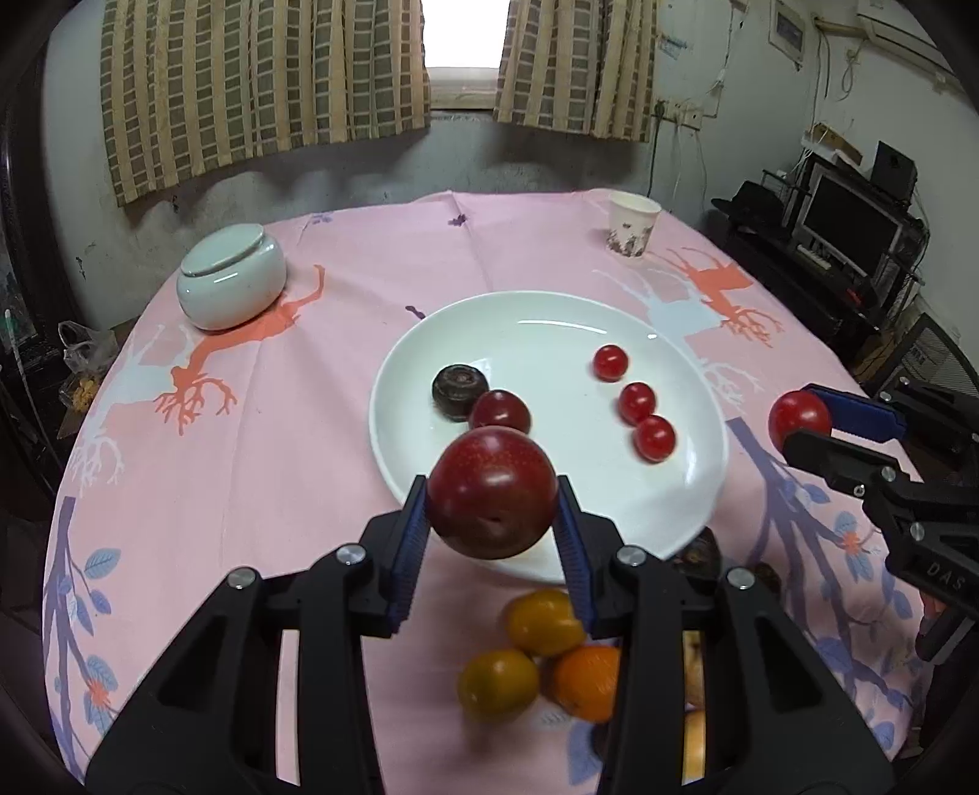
Q: If each object's y is its pixel distance from the top edge of the image, which is farther from zero, the pale green lidded jar or the dark red plum?
A: The dark red plum.
Q: By the rule that equal-sized things look smaller with distance, which of two equal-sized objects at these positions would seem smallest, the dark red plum or the pale green lidded jar?
A: The pale green lidded jar.
Q: When the wrist drifts right in the image from above the pale green lidded jar, is it going toward or away from the dark red plum?
A: Toward.
Q: Sharing only one half of the picture, right or left, which half would mostly show the white plate @ (686,490)?
A: Right.
Q: Does the left side of the frame lie nearer to the white plate @ (686,490) than the right side does?
A: No.
Q: Going sideways from the right border of the picture to the dark red plum, would the path cross the pale green lidded jar's horizontal position?
A: No.
